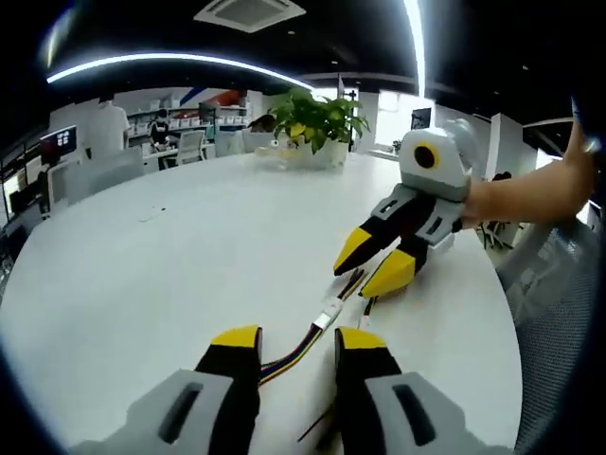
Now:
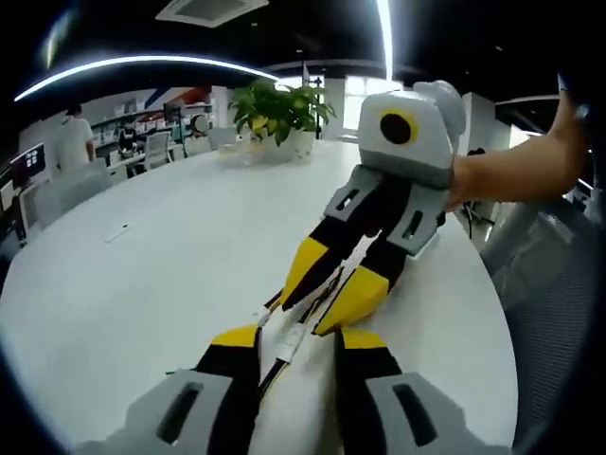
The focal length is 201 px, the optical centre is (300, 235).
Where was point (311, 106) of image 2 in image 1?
[347, 119]
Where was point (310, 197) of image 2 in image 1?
[341, 203]
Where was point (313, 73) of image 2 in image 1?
[348, 85]
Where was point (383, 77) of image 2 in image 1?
[416, 93]
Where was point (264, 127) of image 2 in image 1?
[302, 135]
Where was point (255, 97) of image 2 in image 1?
[294, 105]
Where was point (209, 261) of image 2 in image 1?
[246, 247]
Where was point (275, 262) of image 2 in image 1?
[307, 254]
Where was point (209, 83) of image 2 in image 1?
[245, 87]
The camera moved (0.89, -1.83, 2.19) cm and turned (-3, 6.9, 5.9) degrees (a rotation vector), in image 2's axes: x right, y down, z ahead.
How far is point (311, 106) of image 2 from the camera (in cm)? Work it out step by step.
Match in image 1: (347, 119)
Lens distortion: too large to triangulate
Depth by eye ≈ 57.9 cm
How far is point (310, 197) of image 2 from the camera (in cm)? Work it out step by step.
Match in image 1: (341, 203)
Lens distortion: small
Without the rotation = (341, 203) rotated by (3, -6.9, -5.9) degrees = (313, 190)
Parallax in y = 190 - 197 = -7 px, too small to triangulate
Depth by eye ≈ 38.0 cm
